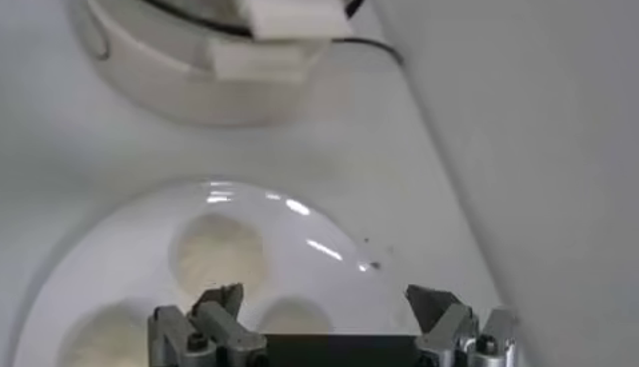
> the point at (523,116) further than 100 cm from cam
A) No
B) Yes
A)
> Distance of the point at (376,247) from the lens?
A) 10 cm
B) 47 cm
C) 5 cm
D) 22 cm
B)
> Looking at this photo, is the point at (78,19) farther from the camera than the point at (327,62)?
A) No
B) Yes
A)
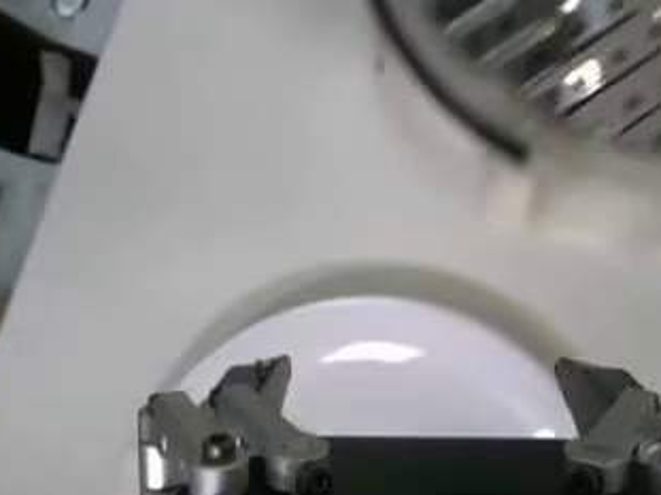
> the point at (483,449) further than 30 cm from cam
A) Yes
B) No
B)
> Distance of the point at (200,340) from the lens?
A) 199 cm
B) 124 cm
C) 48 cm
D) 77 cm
C)
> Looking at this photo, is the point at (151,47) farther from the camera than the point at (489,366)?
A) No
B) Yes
B)
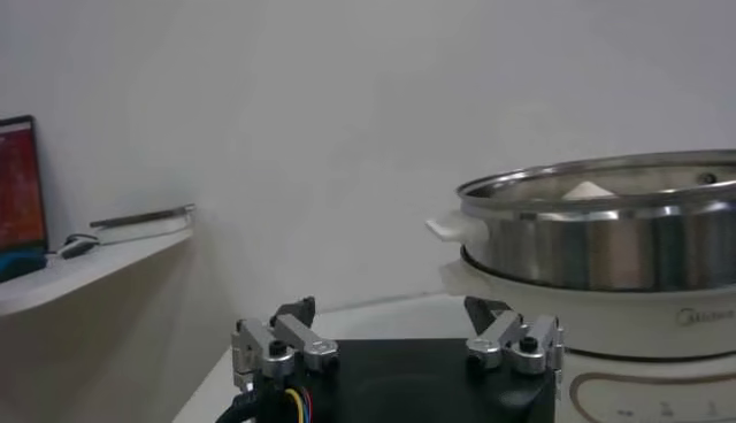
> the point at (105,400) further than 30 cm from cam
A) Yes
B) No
A)
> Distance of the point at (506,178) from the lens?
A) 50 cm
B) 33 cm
A)
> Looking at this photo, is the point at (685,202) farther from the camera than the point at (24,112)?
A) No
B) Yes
A)
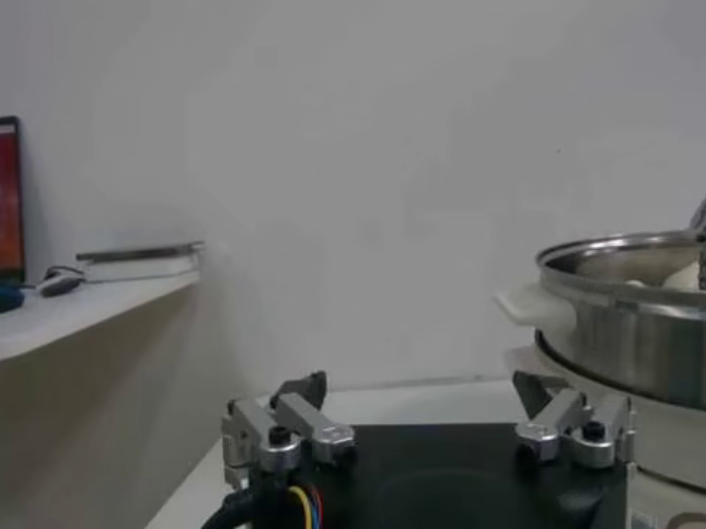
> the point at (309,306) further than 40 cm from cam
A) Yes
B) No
A)
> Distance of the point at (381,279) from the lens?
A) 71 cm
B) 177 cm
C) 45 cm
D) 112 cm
A)
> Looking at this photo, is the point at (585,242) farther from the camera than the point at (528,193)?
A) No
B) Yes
A)
